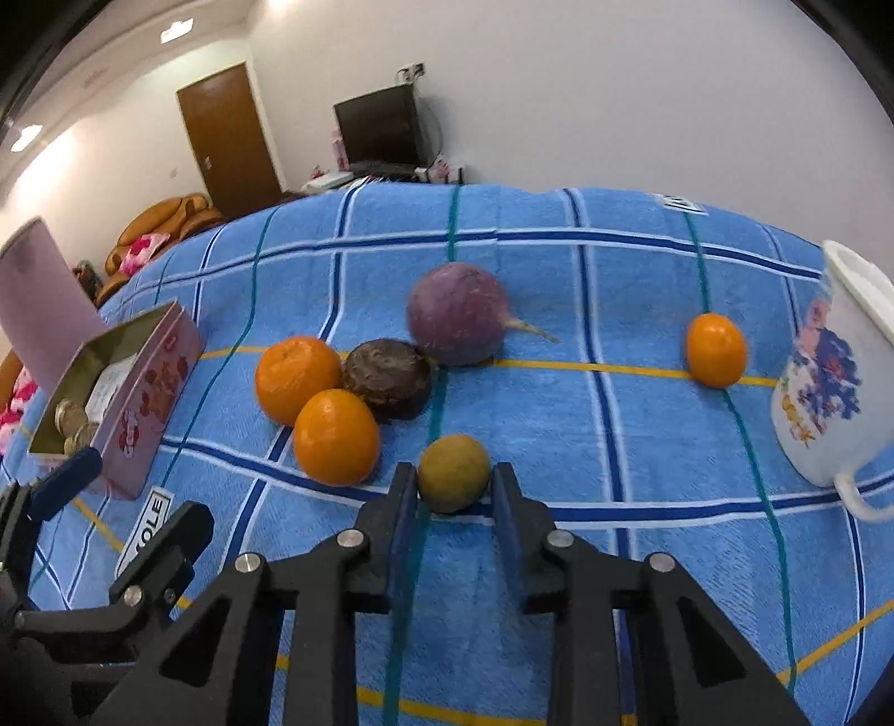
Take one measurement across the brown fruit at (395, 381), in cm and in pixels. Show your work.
Physical span ≈ 4.2 cm
Edges: (357, 346), (422, 407)
Span in the image = sqrt((422 - 357)^2 + (407 - 346)^2) = 89 px
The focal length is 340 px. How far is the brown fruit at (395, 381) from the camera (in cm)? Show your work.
Distance from the camera = focal length * physical span / span in the image = 340 * 4.2 / 89 = 16.0 cm
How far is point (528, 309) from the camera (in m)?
0.187
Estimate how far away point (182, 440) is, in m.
0.164
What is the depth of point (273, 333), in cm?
21.5
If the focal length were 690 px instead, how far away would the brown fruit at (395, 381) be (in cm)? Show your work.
Distance from the camera = focal length * physical span / span in the image = 690 * 4.2 / 89 = 32.6 cm
